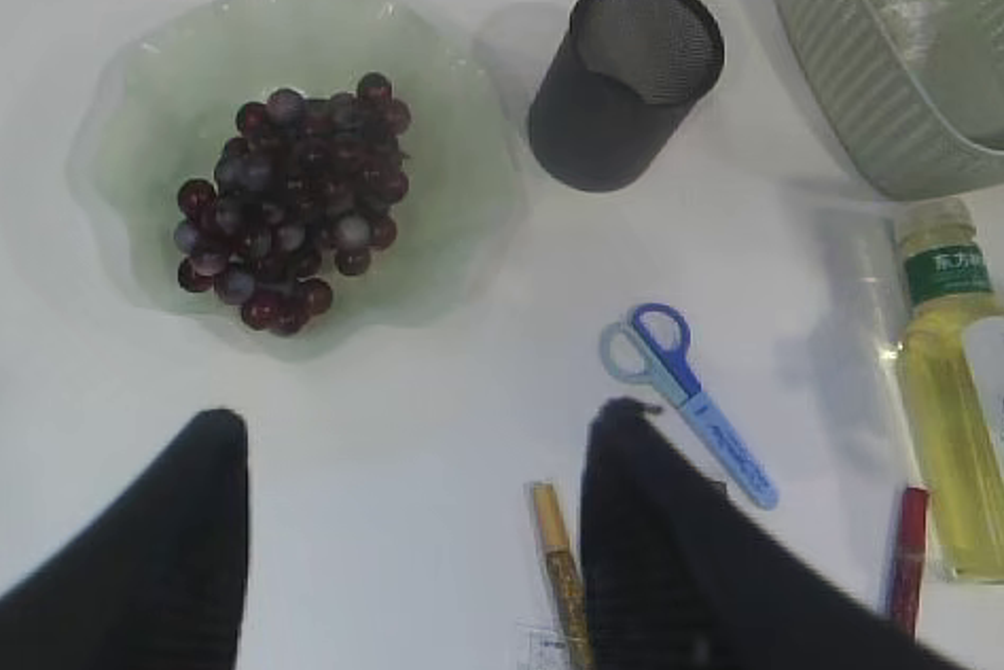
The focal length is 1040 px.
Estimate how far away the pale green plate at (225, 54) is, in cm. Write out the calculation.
True size ≈ 21.4 cm
Opposite edges: (123, 225), (499, 100)
Apparent size = sqrt((499 - 123)^2 + (225 - 100)^2) = 396 px
Distance = focal length * true size / apparent size = 1040 * 21.4 / 396 = 56.2 cm
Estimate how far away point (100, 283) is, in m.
0.562
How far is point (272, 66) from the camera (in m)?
0.607
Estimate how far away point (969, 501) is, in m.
0.540
